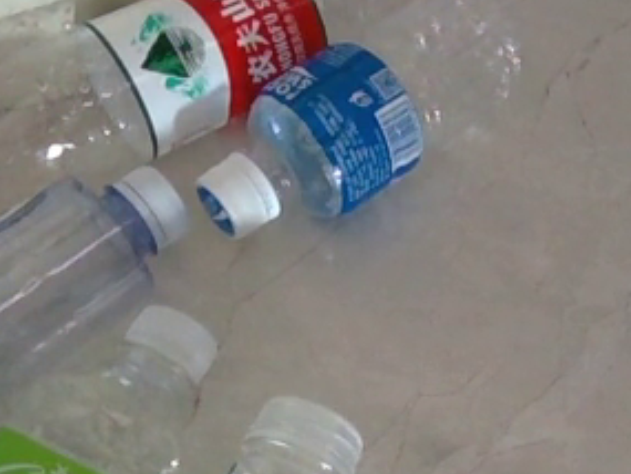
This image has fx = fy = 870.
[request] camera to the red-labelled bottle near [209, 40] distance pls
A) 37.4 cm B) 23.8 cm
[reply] A
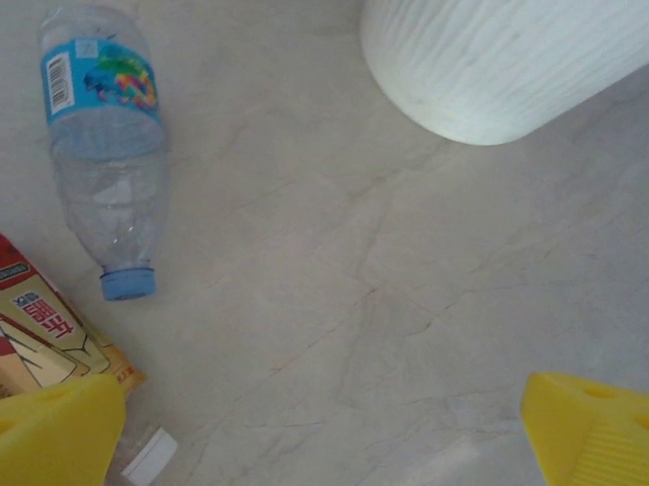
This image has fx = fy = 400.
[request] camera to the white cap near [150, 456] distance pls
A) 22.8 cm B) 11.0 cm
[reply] A
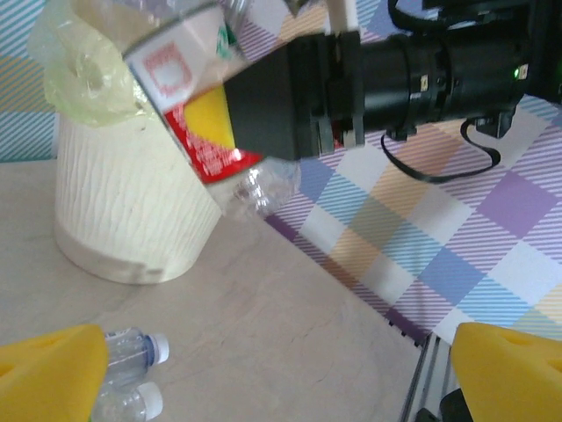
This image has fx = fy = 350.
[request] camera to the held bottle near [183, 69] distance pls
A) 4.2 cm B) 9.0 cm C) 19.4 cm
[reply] C
